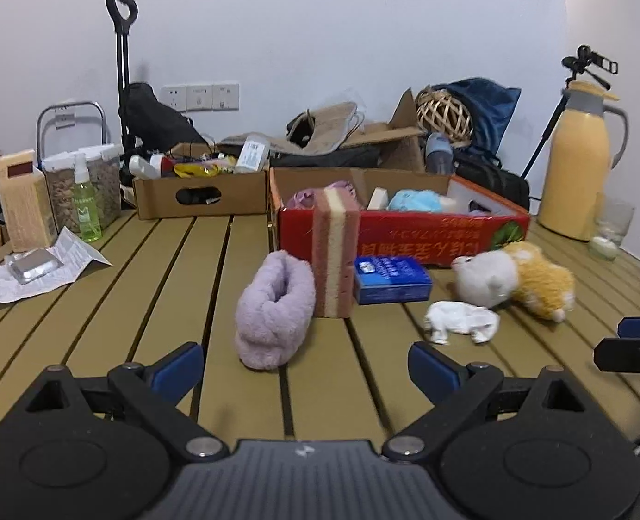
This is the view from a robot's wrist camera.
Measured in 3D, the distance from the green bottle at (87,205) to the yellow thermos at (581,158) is 82 centimetres.
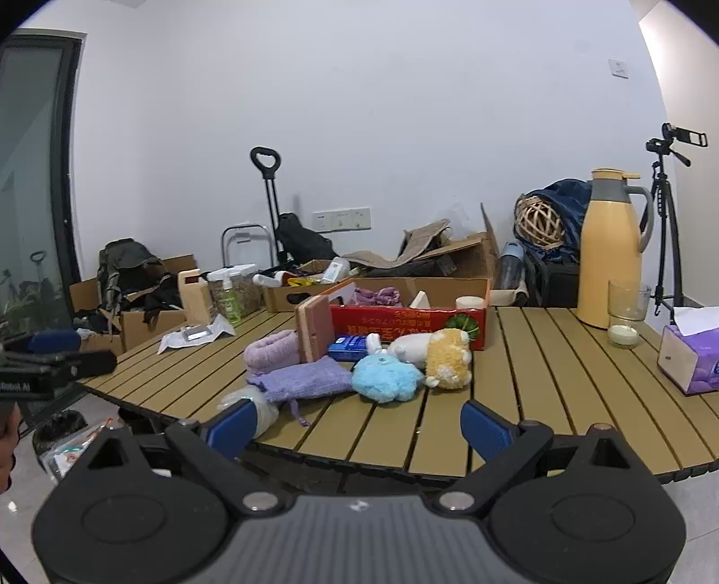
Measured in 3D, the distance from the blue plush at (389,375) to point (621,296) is 41 centimetres.
